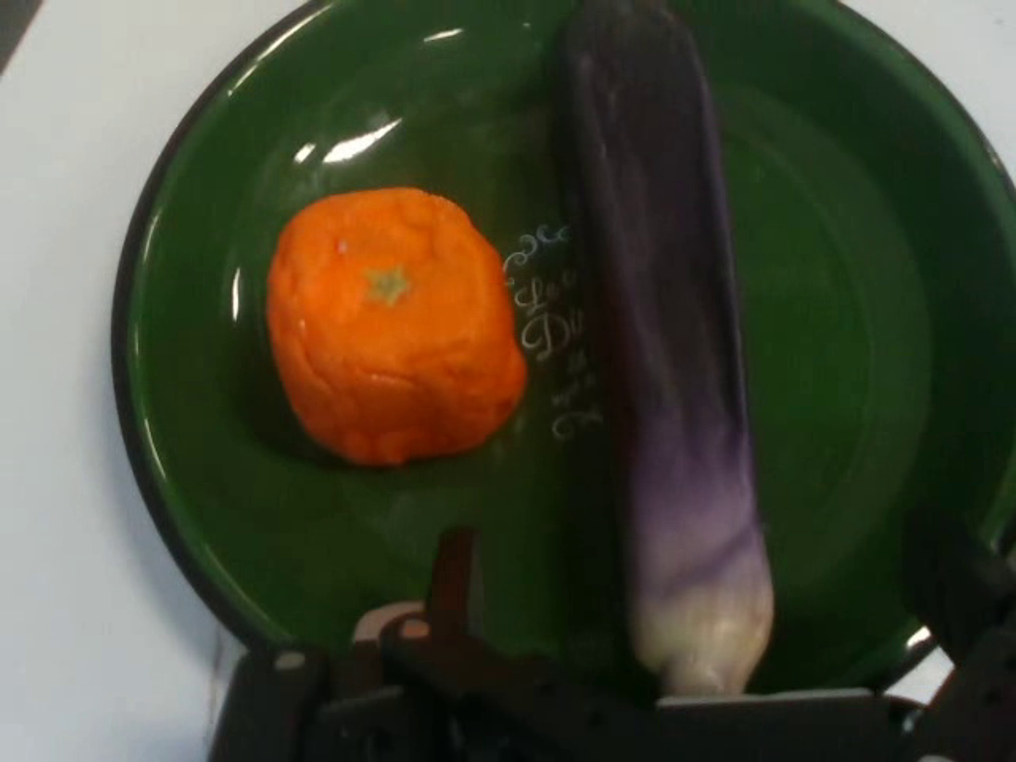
Between the long purple eggplant and the dark green plate, the greater distance from the camera belongs to the dark green plate.
To fit around the orange fruit, the fingers should spread 0.055 metres.
From where the picture was taken, the orange fruit is about 0.204 metres away.
